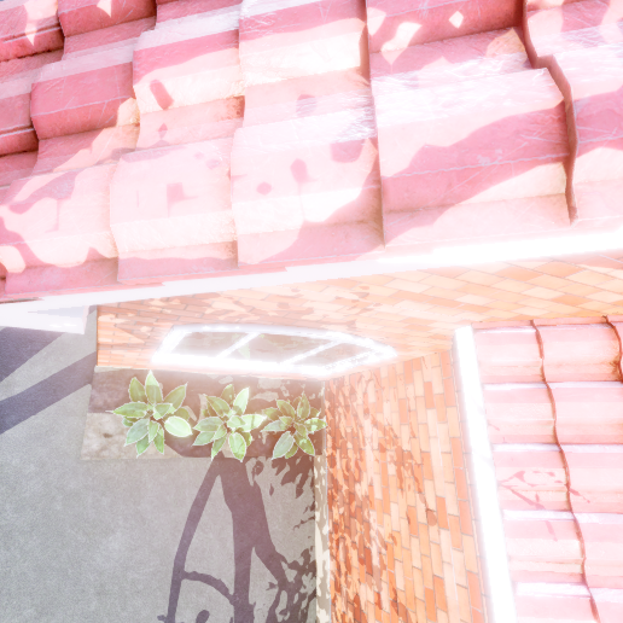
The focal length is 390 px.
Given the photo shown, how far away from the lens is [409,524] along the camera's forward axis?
3.72 metres

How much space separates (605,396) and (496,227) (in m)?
2.10

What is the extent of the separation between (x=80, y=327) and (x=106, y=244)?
67 cm

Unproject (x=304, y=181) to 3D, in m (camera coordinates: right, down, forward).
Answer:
(-0.02, -0.35, 1.04)

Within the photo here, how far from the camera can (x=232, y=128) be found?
1.27 m

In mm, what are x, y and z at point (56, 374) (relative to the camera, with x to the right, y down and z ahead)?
(-2904, 719, 4210)

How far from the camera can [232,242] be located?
3.70ft

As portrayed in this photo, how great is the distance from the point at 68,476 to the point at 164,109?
4222 millimetres

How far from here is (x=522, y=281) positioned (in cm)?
206

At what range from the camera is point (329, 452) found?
5.12m

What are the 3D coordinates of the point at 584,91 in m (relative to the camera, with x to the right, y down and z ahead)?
(0.60, -0.49, 0.89)

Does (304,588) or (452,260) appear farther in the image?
(304,588)

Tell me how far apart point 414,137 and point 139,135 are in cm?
96

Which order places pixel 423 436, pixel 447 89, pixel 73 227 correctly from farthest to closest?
1. pixel 423 436
2. pixel 73 227
3. pixel 447 89

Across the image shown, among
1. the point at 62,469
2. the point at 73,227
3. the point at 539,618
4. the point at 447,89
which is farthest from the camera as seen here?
the point at 62,469

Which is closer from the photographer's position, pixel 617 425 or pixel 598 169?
pixel 598 169

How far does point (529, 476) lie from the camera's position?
2367 mm

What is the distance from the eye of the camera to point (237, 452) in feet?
14.8

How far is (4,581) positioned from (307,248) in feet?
15.6

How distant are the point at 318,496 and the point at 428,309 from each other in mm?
3760

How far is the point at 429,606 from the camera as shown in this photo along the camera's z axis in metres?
3.41

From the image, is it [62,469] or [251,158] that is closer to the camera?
[251,158]

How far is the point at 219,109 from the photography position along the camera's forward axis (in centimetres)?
130
